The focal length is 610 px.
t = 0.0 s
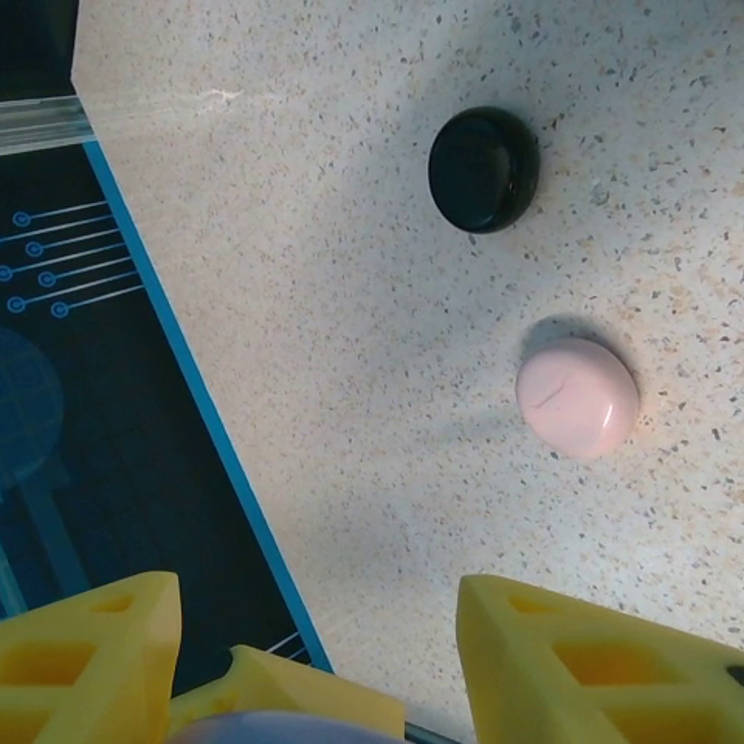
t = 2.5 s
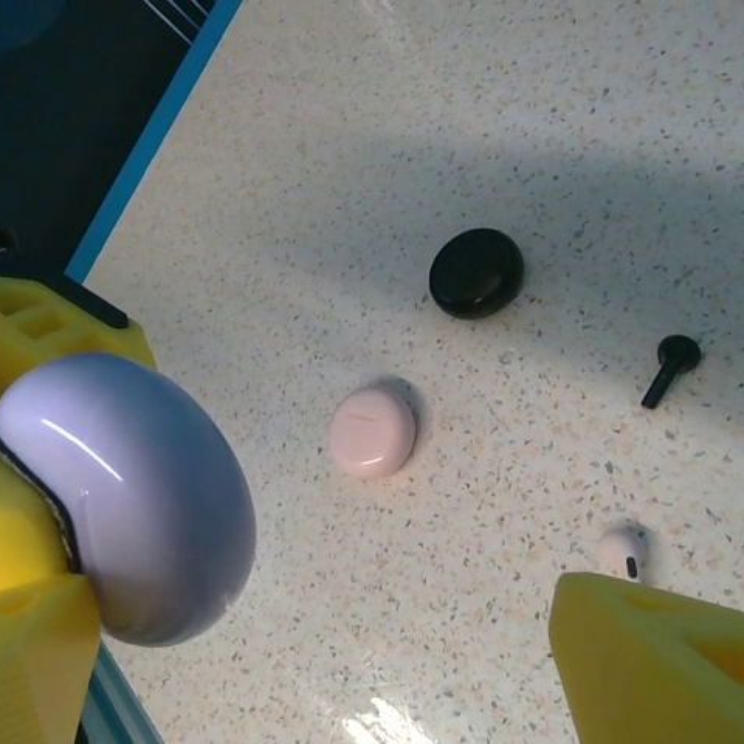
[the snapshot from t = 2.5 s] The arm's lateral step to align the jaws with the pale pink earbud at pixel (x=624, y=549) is 11.8 centimeters right.
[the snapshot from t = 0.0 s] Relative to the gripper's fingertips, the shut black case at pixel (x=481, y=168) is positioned 6.3 centimeters right, 4.1 centimeters up and 17.9 centimeters forward.
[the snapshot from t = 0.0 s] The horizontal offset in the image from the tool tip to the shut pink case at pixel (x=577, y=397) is 10.0 centimeters right.
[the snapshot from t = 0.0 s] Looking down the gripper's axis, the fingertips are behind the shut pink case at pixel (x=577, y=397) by 13.9 centimeters.
